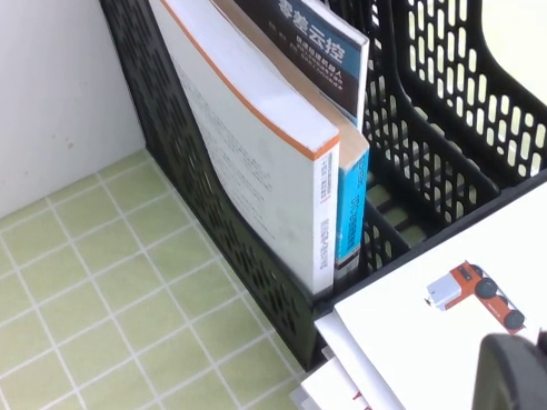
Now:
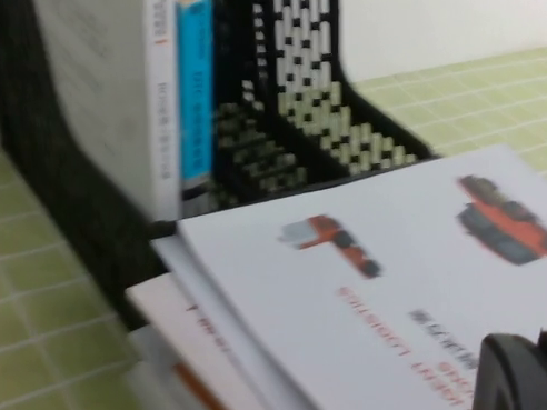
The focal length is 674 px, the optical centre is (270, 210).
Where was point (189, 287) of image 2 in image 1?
[352, 373]
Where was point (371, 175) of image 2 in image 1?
[512, 199]
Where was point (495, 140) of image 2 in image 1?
out of view
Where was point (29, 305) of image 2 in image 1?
[208, 328]
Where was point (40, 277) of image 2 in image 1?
[210, 297]
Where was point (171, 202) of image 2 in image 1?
[326, 280]
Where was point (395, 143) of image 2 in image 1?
[536, 121]
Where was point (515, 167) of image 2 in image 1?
out of view
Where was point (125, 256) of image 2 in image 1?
[286, 302]
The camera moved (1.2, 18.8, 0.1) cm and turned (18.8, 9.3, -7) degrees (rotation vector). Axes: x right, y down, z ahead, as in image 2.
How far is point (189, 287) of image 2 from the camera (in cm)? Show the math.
Same point in image 1: (352, 373)
Lens distortion: small
Without the rotation = (352, 373) rotated by (-18.8, -9.3, 7) degrees = (207, 640)
Parallax in y = 640 − 287 = 353 px
Pixels from centre = 640 − 210 = 430 px
Depth = (focal length × move down − pixels from centre × move ahead) ÷ parallax = (674 × 18.8 − 430 × 0.1) ÷ 353 = (12671.2 − 43) ÷ 353 = 12628.2 ÷ 353 = 35.8 cm
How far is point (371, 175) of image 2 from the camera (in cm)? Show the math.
Same point in image 1: (512, 199)
Lens distortion: small
Without the rotation = (512, 199) rotated by (-18.8, -9.3, 7) degrees = (389, 447)
Parallax in y = 447 − 175 = 272 px
Pixels from centre = 447 − 210 = 237 px
Depth = (focal length × move down − pixels from centre × move ahead) ÷ parallax = (674 × 18.8 − 237 × 0.1) ÷ 272 = (12671.2 − 23.7) ÷ 272 = 12647.5 ÷ 272 = 46.5 cm
